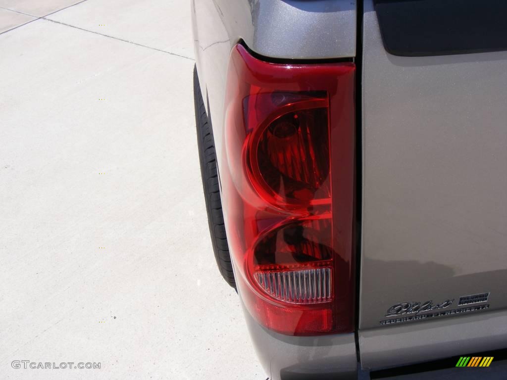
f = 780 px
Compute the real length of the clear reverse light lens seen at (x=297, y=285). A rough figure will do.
0.1 metres
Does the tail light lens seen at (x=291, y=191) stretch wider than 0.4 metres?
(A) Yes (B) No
B
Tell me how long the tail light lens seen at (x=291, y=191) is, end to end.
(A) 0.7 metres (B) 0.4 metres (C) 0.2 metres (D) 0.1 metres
B
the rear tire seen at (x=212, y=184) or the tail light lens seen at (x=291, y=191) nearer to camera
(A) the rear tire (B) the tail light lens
B
